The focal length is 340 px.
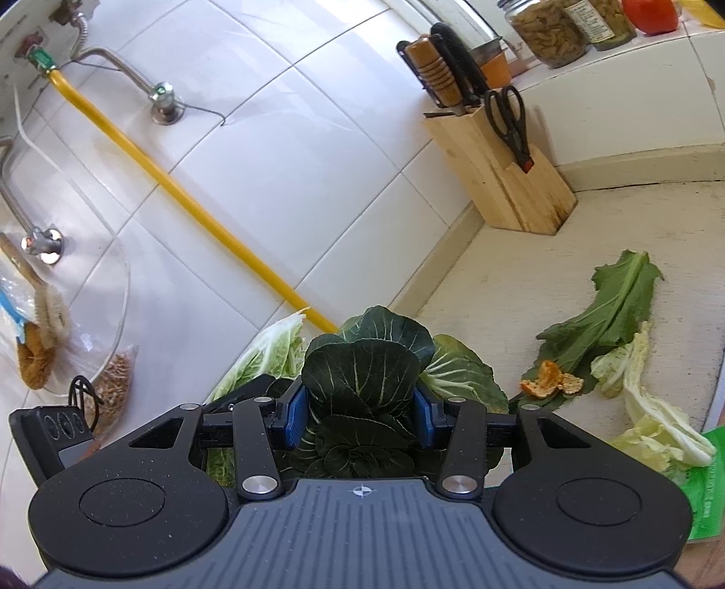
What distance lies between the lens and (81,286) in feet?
1.16

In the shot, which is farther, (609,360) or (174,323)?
(174,323)

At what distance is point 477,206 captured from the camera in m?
0.51

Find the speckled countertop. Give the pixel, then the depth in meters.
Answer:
(535, 281), 0.375 meters

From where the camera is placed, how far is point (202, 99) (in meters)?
0.38

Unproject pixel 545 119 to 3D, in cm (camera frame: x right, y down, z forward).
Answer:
(25.2, -25.9, 36.6)

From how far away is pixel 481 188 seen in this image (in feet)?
1.49

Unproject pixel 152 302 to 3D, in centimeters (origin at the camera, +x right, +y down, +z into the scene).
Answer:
(-28.7, -0.7, 40.2)

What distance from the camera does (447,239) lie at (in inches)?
21.50

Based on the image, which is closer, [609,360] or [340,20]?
[609,360]

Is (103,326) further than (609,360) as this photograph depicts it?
Yes

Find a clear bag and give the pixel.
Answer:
(81, 358)

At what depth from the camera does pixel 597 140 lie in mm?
327

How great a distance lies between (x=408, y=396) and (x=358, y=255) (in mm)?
418

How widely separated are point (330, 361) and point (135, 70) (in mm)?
523

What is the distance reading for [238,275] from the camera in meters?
0.45

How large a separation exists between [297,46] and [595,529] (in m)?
0.61

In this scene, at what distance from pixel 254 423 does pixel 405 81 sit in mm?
601

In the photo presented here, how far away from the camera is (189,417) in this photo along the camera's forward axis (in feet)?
0.26
